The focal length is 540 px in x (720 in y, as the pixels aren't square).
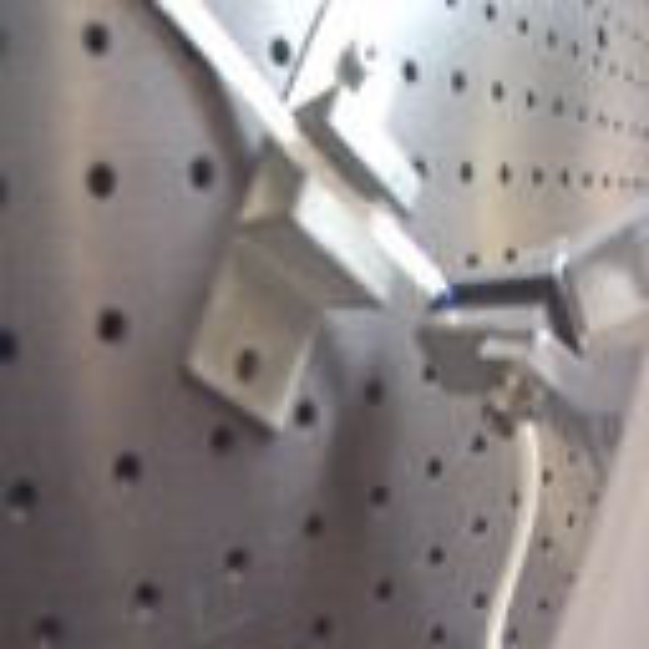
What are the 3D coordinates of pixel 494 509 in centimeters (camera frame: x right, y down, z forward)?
(6.5, 5.3, 19.8)

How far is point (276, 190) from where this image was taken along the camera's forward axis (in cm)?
11.7

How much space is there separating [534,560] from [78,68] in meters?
0.225

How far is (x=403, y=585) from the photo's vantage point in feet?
0.553

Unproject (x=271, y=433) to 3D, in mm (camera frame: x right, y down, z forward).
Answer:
(-15, 20, 137)

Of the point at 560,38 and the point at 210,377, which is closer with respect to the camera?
the point at 210,377

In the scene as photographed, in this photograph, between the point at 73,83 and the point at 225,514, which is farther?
the point at 225,514

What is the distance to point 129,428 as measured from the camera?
0.375ft

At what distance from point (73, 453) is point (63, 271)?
1.18 inches

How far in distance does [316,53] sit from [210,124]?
0.116ft

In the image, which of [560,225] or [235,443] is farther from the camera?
[560,225]

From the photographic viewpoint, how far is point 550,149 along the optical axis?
21.9 centimetres

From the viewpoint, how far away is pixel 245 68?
119 millimetres

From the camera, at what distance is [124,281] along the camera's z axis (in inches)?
4.45

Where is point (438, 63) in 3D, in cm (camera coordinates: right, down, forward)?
(3.8, -6.9, 17.3)

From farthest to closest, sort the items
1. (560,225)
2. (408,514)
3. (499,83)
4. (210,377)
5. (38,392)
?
(560,225)
(499,83)
(408,514)
(210,377)
(38,392)

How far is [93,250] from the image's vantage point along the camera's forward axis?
4.27 inches

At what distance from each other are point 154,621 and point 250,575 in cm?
2.8

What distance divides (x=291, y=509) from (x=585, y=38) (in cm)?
23.5

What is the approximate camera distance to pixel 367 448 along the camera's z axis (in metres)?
0.157

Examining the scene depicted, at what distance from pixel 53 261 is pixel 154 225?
0.024 metres

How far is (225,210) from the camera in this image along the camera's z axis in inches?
5.02

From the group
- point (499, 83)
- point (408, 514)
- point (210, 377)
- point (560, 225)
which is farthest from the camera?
point (560, 225)
